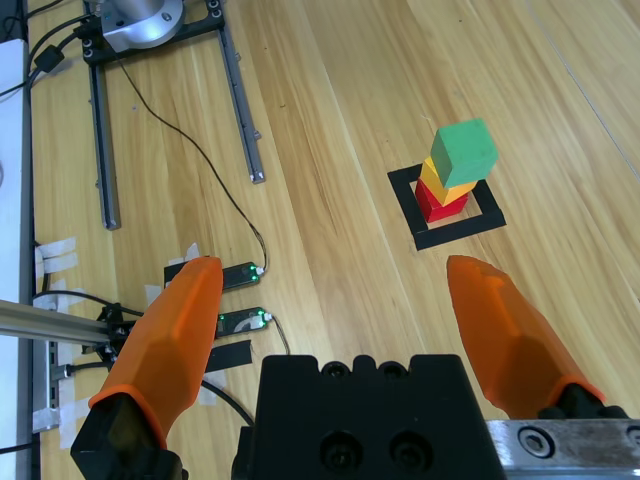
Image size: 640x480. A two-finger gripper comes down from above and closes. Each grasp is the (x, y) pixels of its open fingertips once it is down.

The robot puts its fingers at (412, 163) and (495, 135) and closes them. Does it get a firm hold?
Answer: Yes

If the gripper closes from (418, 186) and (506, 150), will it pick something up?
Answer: Yes

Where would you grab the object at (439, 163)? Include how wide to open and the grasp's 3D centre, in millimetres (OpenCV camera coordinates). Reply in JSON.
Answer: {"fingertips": [[416, 144], [485, 193]], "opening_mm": 78, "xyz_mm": [119, -74, 359]}

